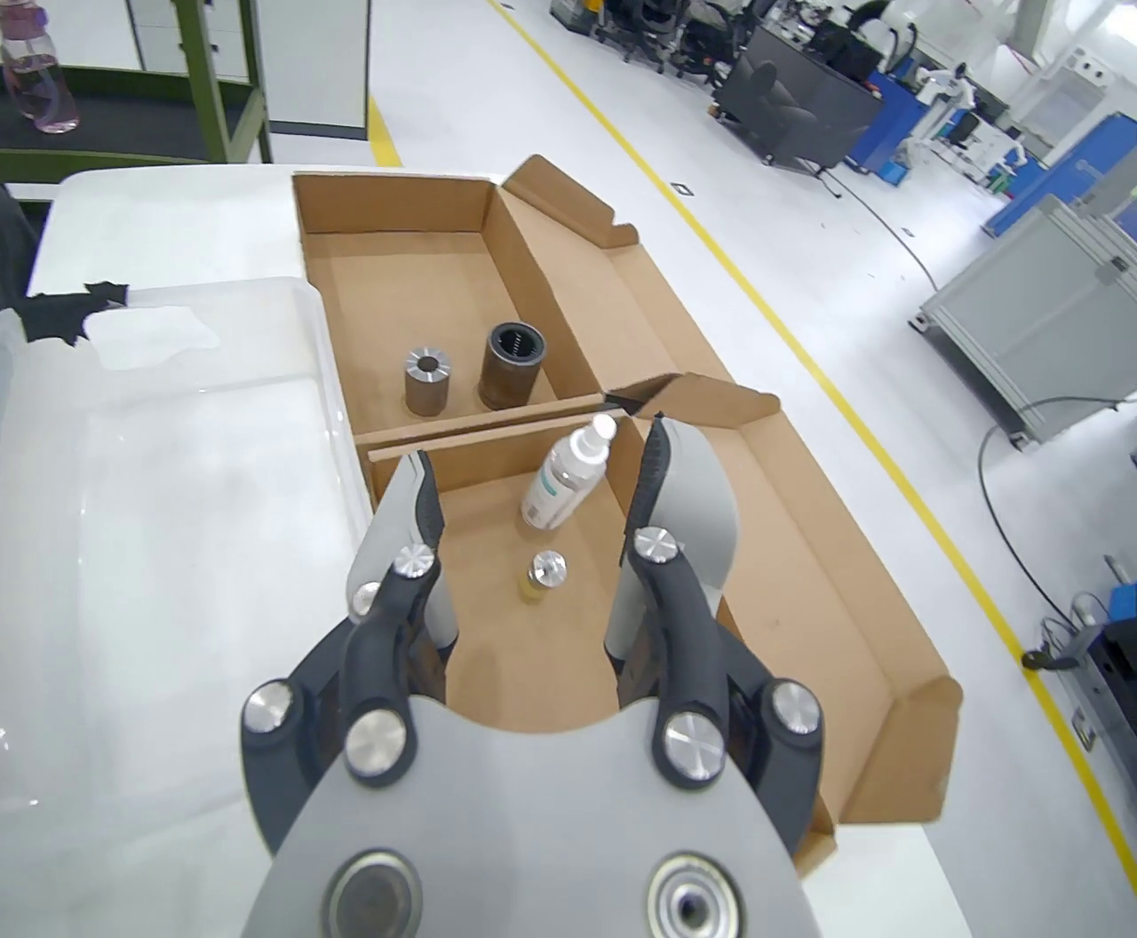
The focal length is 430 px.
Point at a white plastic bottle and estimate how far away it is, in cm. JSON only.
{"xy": [560, 480], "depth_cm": 29.3}
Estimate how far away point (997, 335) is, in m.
2.045
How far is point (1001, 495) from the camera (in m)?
1.776
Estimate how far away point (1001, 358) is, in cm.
205.7
